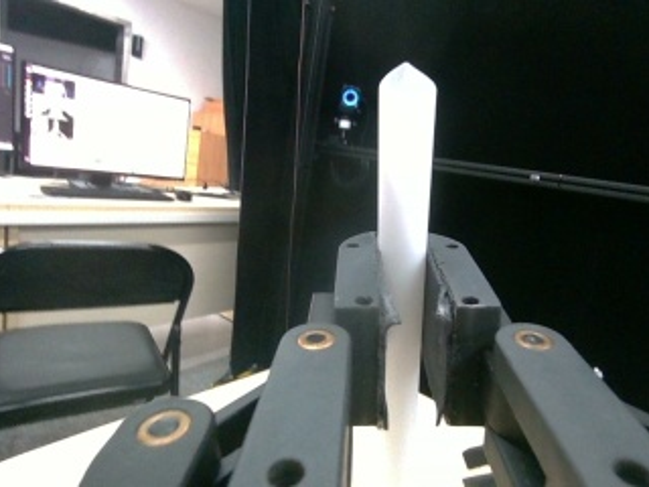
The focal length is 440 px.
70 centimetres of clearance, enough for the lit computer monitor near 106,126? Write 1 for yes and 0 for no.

1

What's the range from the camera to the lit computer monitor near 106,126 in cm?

Around 171 centimetres.

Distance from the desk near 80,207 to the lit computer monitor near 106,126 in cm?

Around 43 centimetres.

